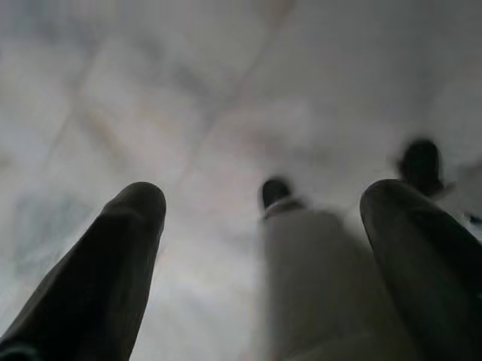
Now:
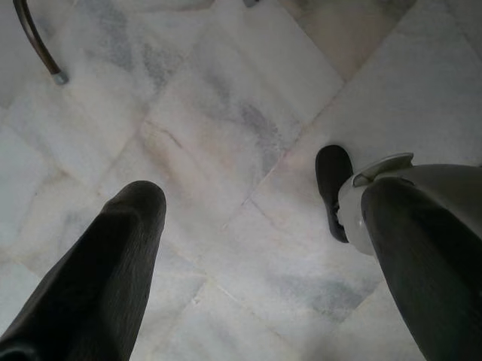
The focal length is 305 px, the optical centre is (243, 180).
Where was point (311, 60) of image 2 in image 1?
[239, 8]
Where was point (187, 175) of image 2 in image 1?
[131, 143]
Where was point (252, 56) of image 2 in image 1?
[179, 11]
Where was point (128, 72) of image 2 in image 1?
[56, 45]
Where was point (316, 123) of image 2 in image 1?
[252, 73]
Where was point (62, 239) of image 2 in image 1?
[17, 225]
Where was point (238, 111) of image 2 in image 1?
[172, 71]
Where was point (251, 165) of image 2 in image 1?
[193, 125]
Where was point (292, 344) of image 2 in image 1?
[259, 298]
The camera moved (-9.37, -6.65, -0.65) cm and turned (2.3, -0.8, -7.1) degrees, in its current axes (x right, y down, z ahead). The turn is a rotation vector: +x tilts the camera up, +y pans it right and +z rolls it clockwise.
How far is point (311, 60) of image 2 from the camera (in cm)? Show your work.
In image 1: (239, 8)
Lens distortion: small
Corrected for the turn = (239, 8) rotated by (-2.3, 0.8, 7.1) degrees = (263, 25)
Parallax in x = 263 - 311 = -48 px
Pixels from centre = 263 - 243 = 20 px
Depth = (focal length × move right - pixels from centre × move ahead) / parallax = (305 × (-9.37) - 20 × (-0.65)) / (-48) = (-2857.85 - (-13)) / (-48) = -2844.85 / (-48) = 59.3 cm
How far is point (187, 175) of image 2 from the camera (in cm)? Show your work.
In image 1: (131, 143)
Lens distortion: small
Corrected for the turn = (131, 143) rotated by (-2.3, 0.8, 7.1) degrees = (141, 142)
Parallax in x = 141 - 187 = -46 px
Pixels from centre = 141 - 243 = -102 px
Depth = (focal length × move right - pixels from centre × move ahead) / parallax = (305 × (-9.37) - (-102) × (-0.65)) / (-46) = (-2857.85 - 66.3) / (-46) = -2924.15 / (-46) = 63.6 cm
